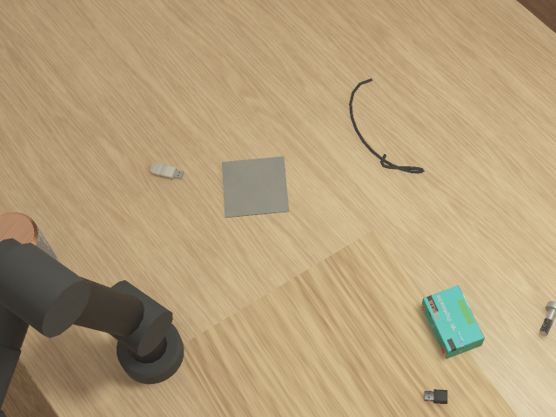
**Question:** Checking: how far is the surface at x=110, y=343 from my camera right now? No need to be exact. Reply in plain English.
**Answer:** From where the picture was taken, the surface at x=110, y=343 is about 4 ft away.

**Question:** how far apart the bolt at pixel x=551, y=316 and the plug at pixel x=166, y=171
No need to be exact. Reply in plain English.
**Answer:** In the real scene, the bolt at pixel x=551, y=316 and the plug at pixel x=166, y=171 are separated by 2 ft, point to point.

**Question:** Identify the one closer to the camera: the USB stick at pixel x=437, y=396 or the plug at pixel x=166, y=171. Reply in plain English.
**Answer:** Between the USB stick at pixel x=437, y=396 and the plug at pixel x=166, y=171, the one closer to the camera is the USB stick.

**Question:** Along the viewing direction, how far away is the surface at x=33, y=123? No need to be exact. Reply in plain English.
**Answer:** The z-distance from the camera to the surface at x=33, y=123 is 5 ft.

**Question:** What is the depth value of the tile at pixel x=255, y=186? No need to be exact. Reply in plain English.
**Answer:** From the look of it, the tile at pixel x=255, y=186 is 4 ft from the camera.

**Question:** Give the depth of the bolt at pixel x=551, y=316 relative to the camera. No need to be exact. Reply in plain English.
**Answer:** The range from the camera to the bolt at pixel x=551, y=316 is 4 ft.

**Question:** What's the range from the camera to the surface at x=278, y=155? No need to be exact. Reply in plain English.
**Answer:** The z-distance from the camera to the surface at x=278, y=155 is 4 ft.

